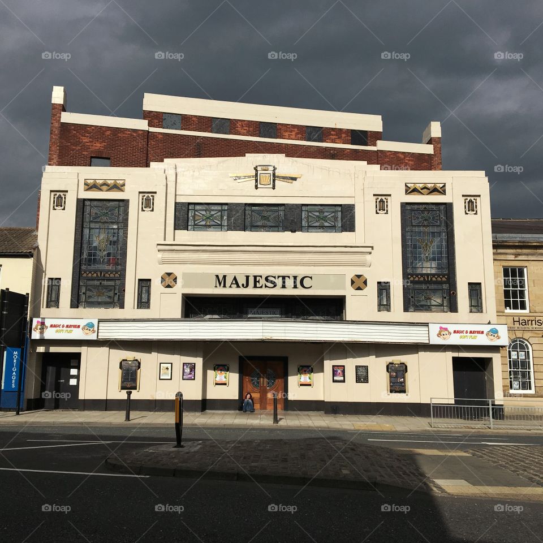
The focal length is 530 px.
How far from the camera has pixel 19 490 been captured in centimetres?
870

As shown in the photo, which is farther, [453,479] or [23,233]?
[23,233]

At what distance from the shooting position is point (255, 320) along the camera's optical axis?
75.5ft

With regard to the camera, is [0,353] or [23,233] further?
[23,233]

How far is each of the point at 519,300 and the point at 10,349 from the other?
2449 cm

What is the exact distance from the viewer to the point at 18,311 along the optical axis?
2298 cm

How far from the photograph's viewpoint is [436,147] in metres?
34.5

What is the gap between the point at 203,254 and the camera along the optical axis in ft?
79.8

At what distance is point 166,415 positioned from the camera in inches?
883

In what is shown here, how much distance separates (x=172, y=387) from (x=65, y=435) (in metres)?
8.24

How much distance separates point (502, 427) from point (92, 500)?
55.8 ft

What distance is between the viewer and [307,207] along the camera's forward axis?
25.2m

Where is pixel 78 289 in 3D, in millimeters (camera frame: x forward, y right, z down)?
(24484, -8920, 823)

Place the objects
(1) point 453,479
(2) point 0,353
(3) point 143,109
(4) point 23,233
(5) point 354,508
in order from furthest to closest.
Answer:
(3) point 143,109
(4) point 23,233
(2) point 0,353
(1) point 453,479
(5) point 354,508

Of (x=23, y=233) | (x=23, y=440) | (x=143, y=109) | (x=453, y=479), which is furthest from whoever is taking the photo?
(x=143, y=109)

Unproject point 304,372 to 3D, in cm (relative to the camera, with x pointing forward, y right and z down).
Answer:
(2517, 157, 479)

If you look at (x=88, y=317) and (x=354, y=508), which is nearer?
(x=354, y=508)

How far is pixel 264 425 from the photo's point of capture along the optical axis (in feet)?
65.2

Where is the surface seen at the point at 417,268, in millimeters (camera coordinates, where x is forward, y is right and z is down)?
(24672, 6804, -118)

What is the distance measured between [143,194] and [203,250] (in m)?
4.01

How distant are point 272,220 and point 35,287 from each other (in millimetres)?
11236

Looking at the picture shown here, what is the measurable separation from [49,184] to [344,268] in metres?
14.4

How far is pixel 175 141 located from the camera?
3164 centimetres
